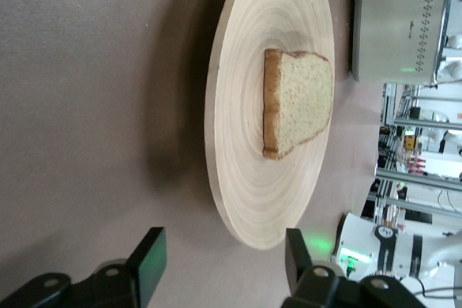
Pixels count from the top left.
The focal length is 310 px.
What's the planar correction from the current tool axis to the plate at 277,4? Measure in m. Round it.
0.04 m to the right; 0.18 m up

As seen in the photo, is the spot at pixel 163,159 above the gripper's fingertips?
yes

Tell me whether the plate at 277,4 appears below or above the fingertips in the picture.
above

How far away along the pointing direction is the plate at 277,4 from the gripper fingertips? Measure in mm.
~158 mm

